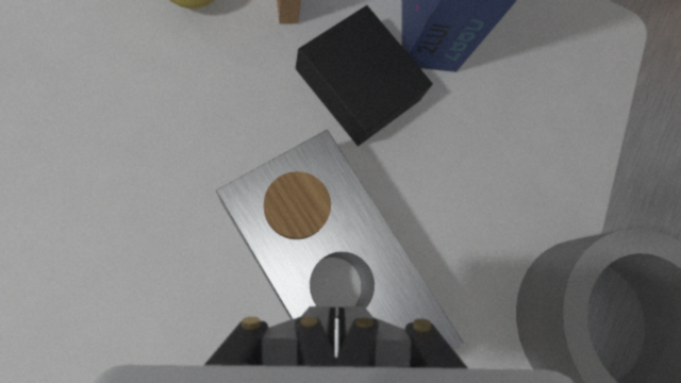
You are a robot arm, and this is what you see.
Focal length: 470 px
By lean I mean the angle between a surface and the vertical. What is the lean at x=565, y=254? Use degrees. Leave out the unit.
0
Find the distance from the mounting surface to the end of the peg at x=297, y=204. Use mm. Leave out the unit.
9
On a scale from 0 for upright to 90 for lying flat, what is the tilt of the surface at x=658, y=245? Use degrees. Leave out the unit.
90
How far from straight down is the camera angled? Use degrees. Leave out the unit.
16
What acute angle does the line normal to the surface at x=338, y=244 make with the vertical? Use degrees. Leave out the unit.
0
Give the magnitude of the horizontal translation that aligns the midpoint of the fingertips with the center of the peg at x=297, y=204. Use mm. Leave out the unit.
61
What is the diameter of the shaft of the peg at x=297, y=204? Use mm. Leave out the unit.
35
